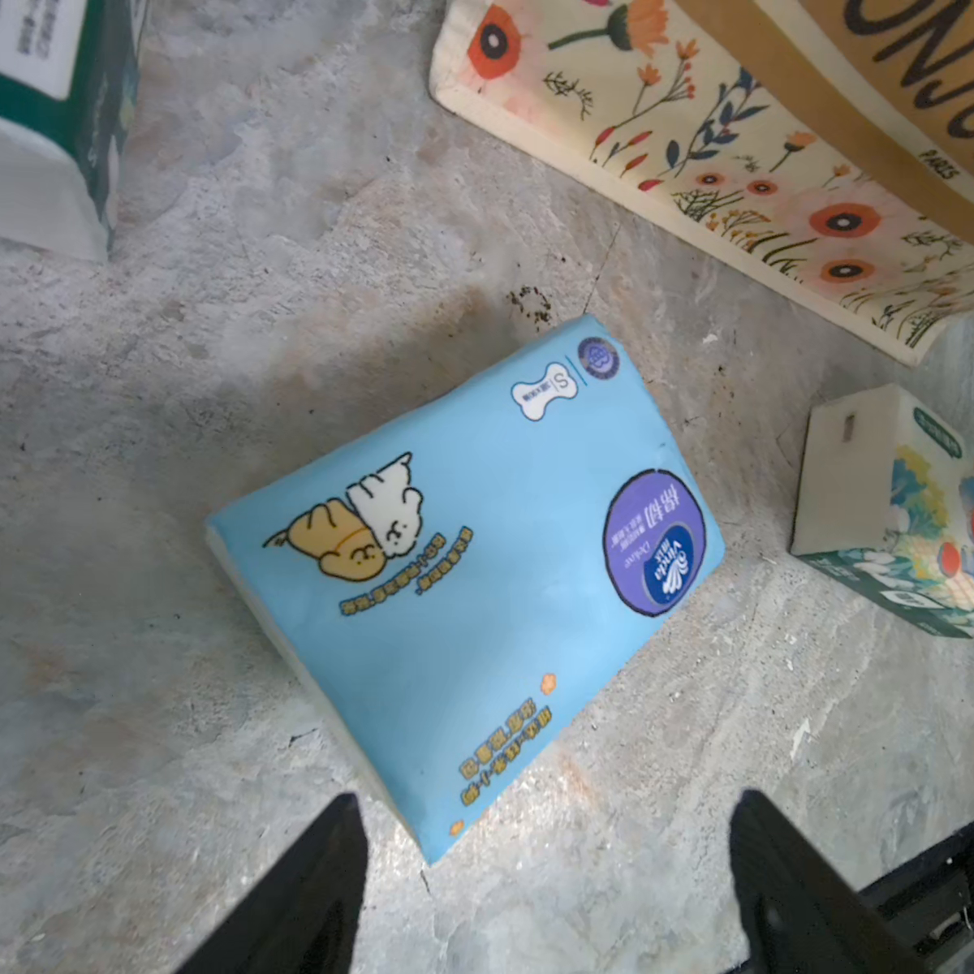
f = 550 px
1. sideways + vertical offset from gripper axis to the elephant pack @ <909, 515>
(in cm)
right 17.6 cm, down 3.9 cm
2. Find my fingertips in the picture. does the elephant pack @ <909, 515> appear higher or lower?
higher
